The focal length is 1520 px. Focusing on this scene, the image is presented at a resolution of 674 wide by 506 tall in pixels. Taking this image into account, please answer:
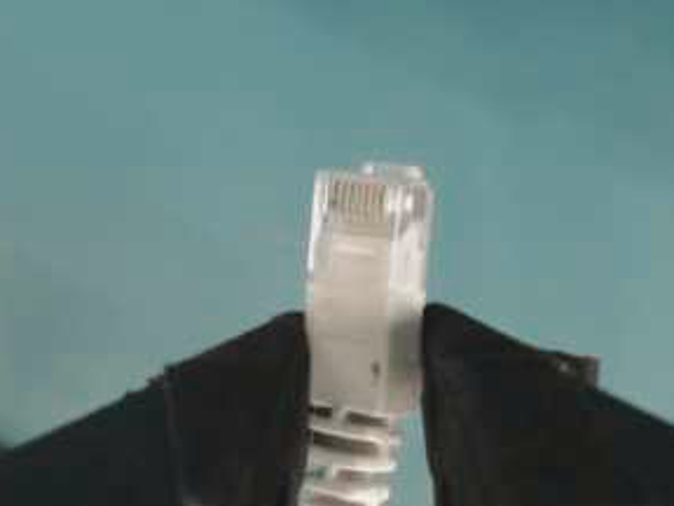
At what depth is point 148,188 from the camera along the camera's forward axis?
22.6 cm

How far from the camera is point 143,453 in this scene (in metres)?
0.100

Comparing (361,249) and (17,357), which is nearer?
(361,249)

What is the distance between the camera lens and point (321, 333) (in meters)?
0.157

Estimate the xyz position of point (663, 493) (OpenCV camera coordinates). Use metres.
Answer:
(0.020, 0.015, 0.094)

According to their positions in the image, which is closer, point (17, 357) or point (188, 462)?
point (188, 462)

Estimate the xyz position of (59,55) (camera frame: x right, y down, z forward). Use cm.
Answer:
(-4.1, -2.9, 22.5)

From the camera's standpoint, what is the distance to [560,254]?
0.708 feet

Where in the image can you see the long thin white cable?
(368, 291)

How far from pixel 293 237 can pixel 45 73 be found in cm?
4.4

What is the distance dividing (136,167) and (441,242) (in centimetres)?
4.6

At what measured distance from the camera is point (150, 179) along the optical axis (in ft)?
0.741

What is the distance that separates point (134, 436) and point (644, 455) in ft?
0.113

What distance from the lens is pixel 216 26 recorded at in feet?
0.723

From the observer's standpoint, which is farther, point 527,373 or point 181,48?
point 181,48

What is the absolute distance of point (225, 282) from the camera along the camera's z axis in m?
0.226

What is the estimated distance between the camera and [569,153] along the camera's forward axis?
21.4cm
